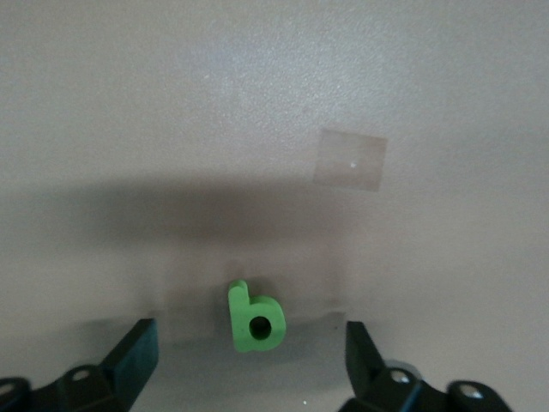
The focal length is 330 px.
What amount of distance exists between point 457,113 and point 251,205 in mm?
100

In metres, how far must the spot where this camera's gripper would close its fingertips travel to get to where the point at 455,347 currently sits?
0.102

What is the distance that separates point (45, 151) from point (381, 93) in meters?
0.147

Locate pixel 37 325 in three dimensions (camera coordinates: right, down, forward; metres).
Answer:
(-0.113, 0.056, 0.155)

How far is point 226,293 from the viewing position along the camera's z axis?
0.156 m

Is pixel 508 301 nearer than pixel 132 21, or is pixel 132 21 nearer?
pixel 132 21

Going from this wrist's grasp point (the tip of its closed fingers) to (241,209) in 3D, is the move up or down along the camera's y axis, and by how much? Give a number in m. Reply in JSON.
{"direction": "up", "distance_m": 0.059}

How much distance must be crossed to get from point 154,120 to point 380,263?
0.121 metres

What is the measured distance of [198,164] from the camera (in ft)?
0.477

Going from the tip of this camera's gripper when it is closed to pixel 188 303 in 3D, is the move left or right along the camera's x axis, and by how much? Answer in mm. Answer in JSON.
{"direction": "left", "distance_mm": 31}

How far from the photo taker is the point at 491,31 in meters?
0.141

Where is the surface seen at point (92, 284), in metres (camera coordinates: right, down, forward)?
(-0.086, 0.036, 0.153)

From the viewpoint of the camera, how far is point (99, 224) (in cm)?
14.8

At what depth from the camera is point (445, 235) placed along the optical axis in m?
0.156

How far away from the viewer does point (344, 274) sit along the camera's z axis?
0.515 ft

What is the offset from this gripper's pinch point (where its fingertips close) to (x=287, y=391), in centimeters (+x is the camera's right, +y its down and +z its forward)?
(1.6, 3.4, 0.3)

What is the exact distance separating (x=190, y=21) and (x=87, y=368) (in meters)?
0.135

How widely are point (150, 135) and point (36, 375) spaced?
13.0cm

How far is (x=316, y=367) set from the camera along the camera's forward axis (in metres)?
0.165

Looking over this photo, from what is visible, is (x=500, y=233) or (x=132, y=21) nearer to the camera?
(x=132, y=21)

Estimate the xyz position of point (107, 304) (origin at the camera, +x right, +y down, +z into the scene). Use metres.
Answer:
(-0.079, 0.046, 0.155)

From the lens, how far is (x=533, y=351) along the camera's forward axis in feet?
0.551

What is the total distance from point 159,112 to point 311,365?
139 mm

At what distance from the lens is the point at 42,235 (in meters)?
0.148
